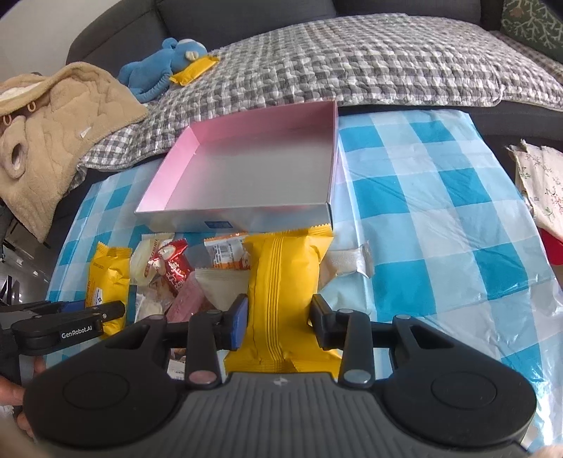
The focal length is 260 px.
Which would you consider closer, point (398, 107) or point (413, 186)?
point (413, 186)

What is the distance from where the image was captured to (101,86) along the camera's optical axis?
65.4 cm

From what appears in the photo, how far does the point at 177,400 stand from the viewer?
0.152ft

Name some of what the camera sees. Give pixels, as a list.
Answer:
- floral cloth [538, 183]

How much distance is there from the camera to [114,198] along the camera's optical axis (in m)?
0.44

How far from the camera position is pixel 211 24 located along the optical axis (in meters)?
0.66

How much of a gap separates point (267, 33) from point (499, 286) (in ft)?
3.00

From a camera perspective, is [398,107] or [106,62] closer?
[398,107]

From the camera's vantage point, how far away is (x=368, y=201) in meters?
0.26

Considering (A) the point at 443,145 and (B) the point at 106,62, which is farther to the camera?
(B) the point at 106,62

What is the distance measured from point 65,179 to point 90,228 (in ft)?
0.89

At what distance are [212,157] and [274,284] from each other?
0.33 m

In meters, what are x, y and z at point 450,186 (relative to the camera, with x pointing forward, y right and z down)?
(0.244, 0.193, -0.060)

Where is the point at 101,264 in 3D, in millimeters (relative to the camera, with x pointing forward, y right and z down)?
(235, -192, 26)

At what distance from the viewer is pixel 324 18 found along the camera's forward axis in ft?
2.10

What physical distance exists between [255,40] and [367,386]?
920mm

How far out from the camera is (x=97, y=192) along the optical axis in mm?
483

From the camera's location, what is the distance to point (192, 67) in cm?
57.5
